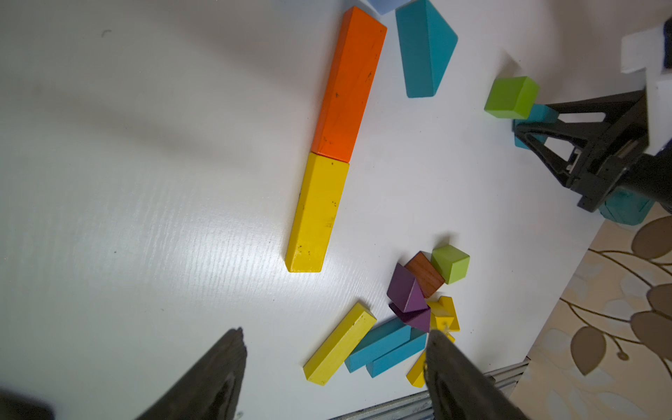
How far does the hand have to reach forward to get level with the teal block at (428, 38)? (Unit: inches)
About 5.2 in.

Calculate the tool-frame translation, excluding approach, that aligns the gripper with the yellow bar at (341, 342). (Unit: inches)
Shift 0.3 in to the right and 5.4 in down.

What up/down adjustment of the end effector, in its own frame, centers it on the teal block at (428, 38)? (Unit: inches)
Shift 4.5 in up.

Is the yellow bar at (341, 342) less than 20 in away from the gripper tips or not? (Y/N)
Y.

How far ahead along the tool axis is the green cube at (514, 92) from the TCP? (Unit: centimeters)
About 18.6 cm.

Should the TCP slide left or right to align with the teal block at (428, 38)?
Right, I think.

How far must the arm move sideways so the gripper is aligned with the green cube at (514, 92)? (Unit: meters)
Estimate: 0.172 m to the right.

